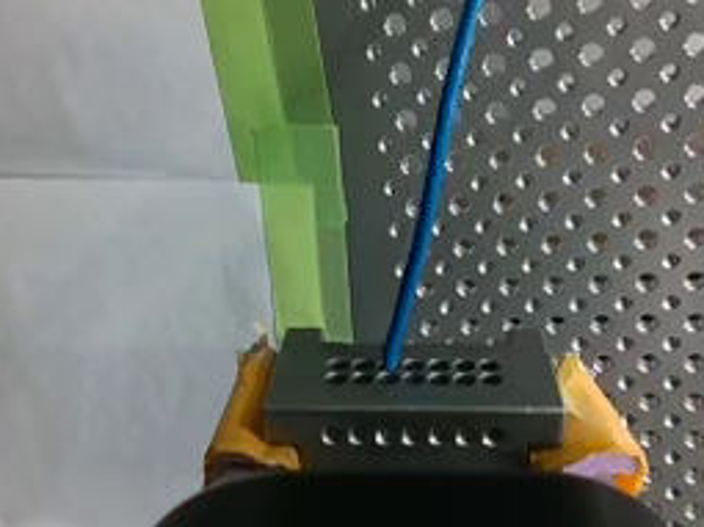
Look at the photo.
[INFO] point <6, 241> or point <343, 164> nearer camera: point <343, 164>
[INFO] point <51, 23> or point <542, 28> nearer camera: point <542, 28>
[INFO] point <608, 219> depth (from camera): 35.5 centimetres
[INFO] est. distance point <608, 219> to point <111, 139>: 23.6 centimetres
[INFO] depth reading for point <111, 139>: 40.8 centimetres
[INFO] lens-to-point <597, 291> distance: 37.0 centimetres
